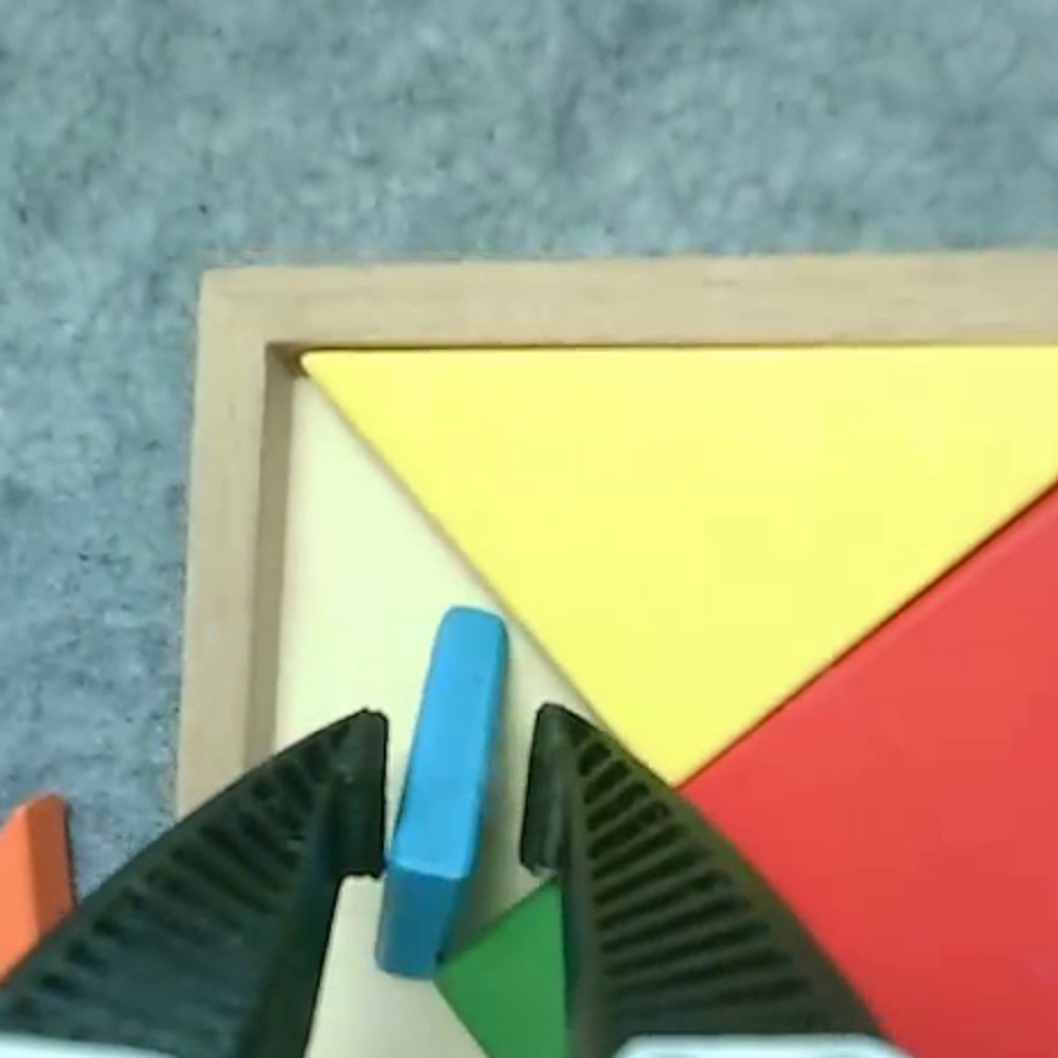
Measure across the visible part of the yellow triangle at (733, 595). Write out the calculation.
Physical size ~ 4.2 cm
Edges: (732, 351), (734, 737)
Size in pixels = sqrt((734 - 732)**2 + (737 - 351)**2) = 386 px
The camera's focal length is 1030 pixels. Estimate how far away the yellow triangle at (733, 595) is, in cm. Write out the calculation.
Depth = focal length * physical size / size in pixels = 1030 * 4.2 / 386 = 11.2 cm
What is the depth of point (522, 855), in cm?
11.9
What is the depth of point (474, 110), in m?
0.131
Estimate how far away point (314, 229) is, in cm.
13.8
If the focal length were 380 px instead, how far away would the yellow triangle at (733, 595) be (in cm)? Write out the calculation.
Depth = focal length * physical size / size in pixels = 380 * 4.2 / 386 = 4.1 cm
